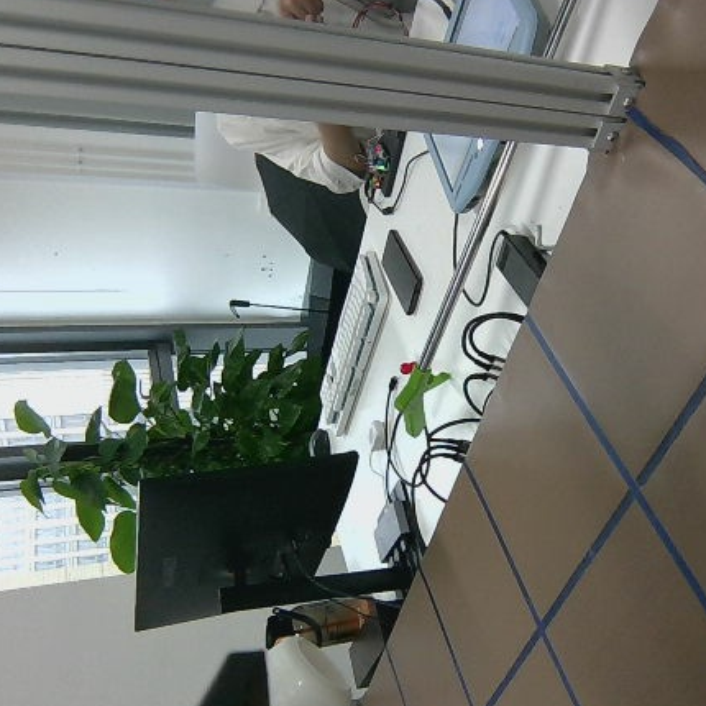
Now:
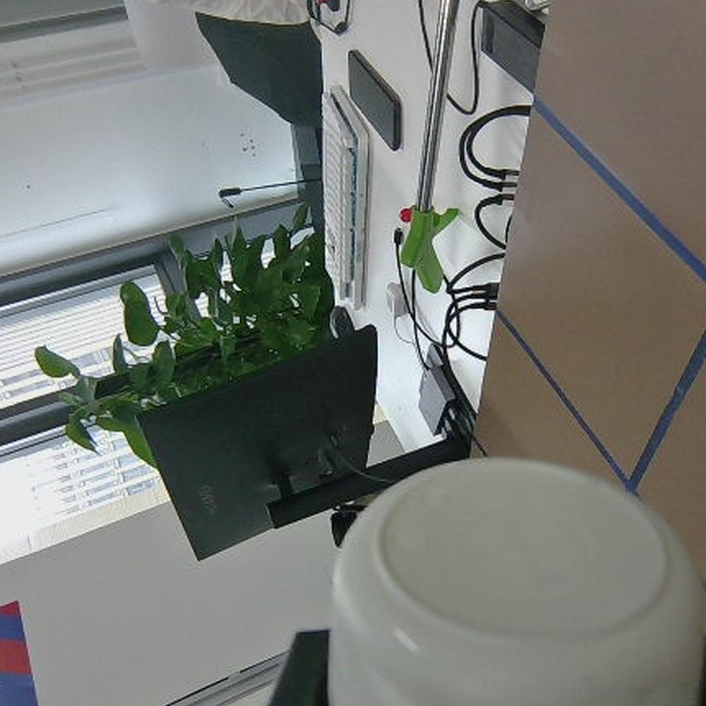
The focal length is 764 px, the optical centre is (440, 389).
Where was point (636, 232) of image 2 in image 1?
[580, 427]
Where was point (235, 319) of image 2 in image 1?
[214, 418]
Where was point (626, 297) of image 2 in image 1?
[564, 474]
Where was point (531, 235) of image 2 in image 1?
[503, 410]
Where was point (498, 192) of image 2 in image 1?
[485, 371]
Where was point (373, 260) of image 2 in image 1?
[365, 397]
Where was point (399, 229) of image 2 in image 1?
[396, 377]
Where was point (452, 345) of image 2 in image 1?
[419, 484]
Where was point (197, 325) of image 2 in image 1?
[176, 416]
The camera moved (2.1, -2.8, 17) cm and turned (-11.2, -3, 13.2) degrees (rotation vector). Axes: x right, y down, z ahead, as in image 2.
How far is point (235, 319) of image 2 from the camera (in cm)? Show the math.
Match in image 1: (214, 418)
Lens distortion: small
Corrected for the turn = (214, 418) rotated by (11.2, 3, -13.2) degrees = (251, 316)
Parallax in x = 251 - 235 = 16 px
Pixels from centre = 251 - 440 = -189 px
Depth = (focal length × move right - pixels from centre × move ahead) / parallax = (764 × 2.1 - (-189) × 17) / 16 = (1604.4 - (-3213)) / 16 = 4817.4 / 16 = 301.1 cm
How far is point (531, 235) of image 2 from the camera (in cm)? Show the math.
Match in image 1: (503, 410)
Lens distortion: small
Corrected for the turn = (503, 410) rotated by (11.2, 3, -13.2) degrees = (530, 240)
Parallax in y = 240 - 235 = 5 px, too small to triangulate
Estimated depth ≈ 68.4 cm
